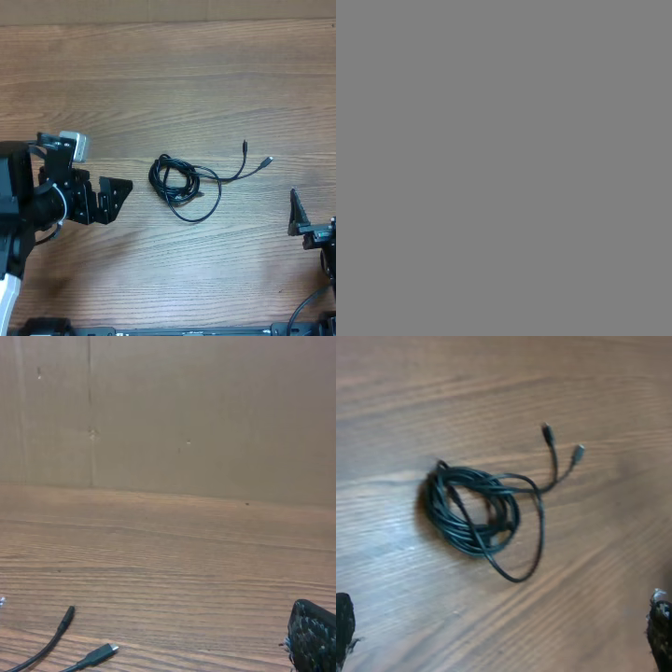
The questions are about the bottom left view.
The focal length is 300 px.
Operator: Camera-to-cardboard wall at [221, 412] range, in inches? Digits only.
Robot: 22.5
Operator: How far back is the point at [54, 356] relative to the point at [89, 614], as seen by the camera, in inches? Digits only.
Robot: 8.3
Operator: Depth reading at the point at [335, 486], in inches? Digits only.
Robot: 24.5
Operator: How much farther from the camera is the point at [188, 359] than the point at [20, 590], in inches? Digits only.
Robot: 7.3
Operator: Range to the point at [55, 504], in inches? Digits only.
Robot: 22.1
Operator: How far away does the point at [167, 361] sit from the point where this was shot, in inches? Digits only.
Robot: 21.2
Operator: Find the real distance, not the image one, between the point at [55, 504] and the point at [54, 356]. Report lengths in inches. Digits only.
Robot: 10.8
